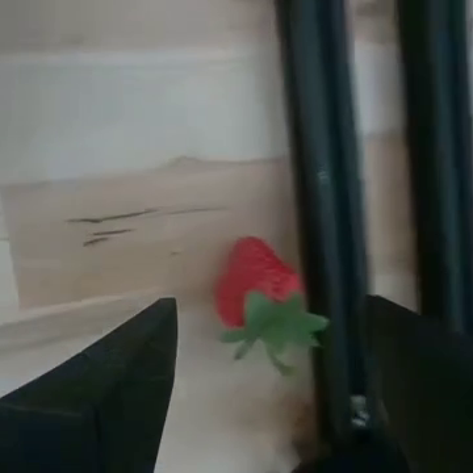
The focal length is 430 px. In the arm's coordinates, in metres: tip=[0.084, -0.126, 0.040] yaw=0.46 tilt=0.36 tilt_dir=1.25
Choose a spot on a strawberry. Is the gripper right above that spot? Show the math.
Strawberry: at (259, 294)
Where the gripper would land: (226, 277)
Offset right in the picture ≈ 0.009 m
Offset up in the picture ≈ -0.004 m
Picture right, in the arm's axes = (cos(yaw), sin(yaw)) = (cos(0.46), sin(0.46)) = (0.896, 0.444)
Picture up, in the arm's axes = (-sin(yaw), cos(yaw)) = (-0.444, 0.896)
Move = offset right · picture right + offset up · picture up = 0.009 · (0.896, 0.444) + (-0.004) · (-0.444, 0.896) = (0.010, 0.000) m
Target = tip + move = (0.084, -0.126) + (0.010, 0.000) = (0.094, -0.126) m
Distance to move = √(0.010² + 0.000²) = 0.010 m
Lined up (within 0.02 m)? 0.010 < 0.02, so yes
